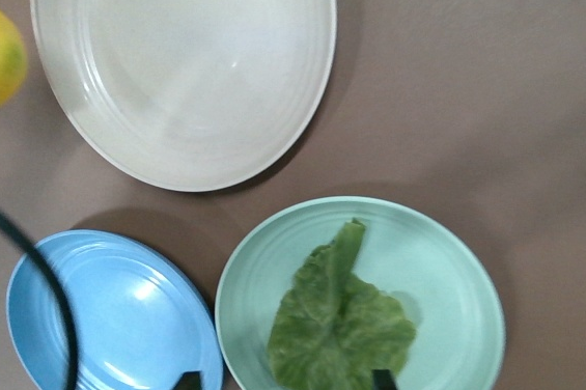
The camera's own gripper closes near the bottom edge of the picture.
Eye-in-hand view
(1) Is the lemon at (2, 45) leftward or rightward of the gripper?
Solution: Should be left.
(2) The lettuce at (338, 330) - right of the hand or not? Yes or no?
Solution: yes
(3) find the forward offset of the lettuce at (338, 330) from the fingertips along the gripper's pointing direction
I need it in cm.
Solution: 12 cm in the pointing direction.
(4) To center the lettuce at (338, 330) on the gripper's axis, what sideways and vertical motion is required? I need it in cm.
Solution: It's 3 cm right and 2 cm down in the gripper's frame.
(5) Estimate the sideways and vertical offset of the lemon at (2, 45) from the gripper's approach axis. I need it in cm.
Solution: The alignment correction needed for the lemon at (2, 45) in the gripper's frame is 18 cm left and 17 cm up.
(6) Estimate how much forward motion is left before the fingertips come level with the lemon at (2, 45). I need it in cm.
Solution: Something like 11 cm.
